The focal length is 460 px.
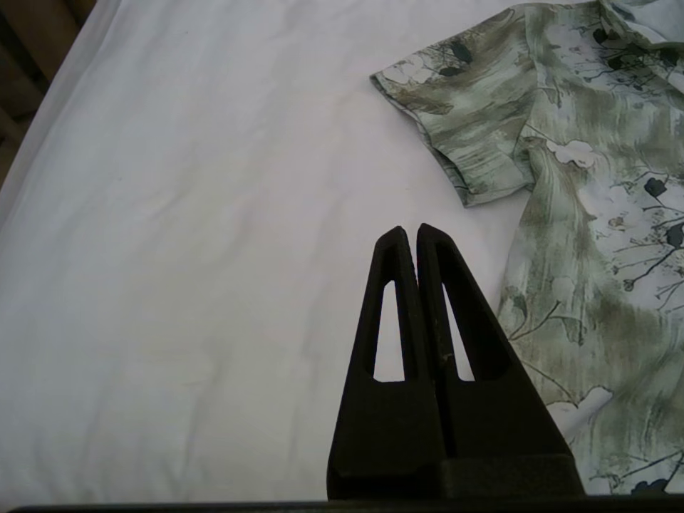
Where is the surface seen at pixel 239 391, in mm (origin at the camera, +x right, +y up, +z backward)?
(-66, -87, -303)

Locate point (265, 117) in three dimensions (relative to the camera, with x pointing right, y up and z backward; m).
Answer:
(-0.066, 0.122, -0.411)

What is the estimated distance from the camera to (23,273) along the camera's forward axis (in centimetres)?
35.2

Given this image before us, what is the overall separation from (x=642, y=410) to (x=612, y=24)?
33.6cm

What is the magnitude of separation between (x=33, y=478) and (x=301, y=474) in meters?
0.169

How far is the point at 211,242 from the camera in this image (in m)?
0.353

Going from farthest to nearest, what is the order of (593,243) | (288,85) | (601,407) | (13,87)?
(13,87), (288,85), (593,243), (601,407)

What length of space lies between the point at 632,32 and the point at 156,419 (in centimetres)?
47.7

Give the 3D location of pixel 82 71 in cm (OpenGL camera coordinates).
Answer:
(-24.2, 17.3, -44.9)

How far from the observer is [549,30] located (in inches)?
17.76

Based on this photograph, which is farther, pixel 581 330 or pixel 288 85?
pixel 288 85

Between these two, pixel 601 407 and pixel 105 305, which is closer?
pixel 601 407

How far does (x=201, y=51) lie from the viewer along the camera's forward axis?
1.495 ft

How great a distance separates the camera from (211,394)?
30.3 cm

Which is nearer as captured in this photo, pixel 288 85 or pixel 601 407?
pixel 601 407

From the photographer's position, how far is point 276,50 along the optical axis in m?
0.455

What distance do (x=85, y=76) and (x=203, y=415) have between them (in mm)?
340

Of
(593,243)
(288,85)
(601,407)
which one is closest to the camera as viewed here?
(601,407)

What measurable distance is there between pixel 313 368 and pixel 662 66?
15.06 inches

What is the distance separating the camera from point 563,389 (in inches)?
10.33

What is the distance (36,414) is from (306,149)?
0.876ft

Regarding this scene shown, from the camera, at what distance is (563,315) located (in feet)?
0.952

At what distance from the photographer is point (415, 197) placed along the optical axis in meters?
0.360
